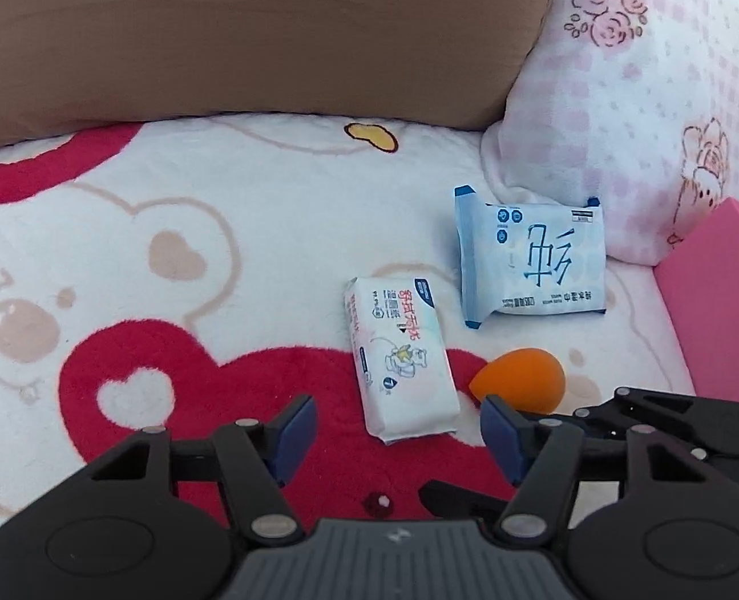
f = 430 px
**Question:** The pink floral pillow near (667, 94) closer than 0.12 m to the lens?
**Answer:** no

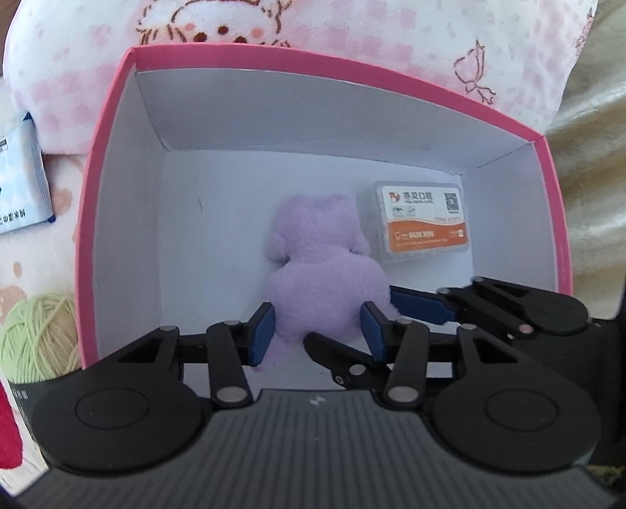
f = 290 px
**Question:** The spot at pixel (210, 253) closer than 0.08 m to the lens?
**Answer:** no

